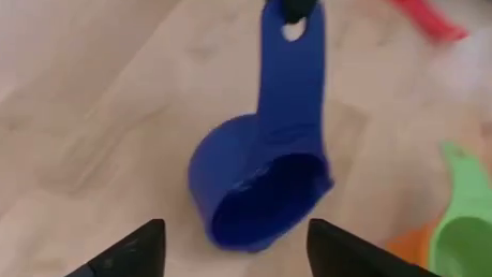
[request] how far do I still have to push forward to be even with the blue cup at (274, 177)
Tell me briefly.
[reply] Approximately 0.099 m.
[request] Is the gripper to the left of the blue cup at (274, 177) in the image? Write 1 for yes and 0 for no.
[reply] 1
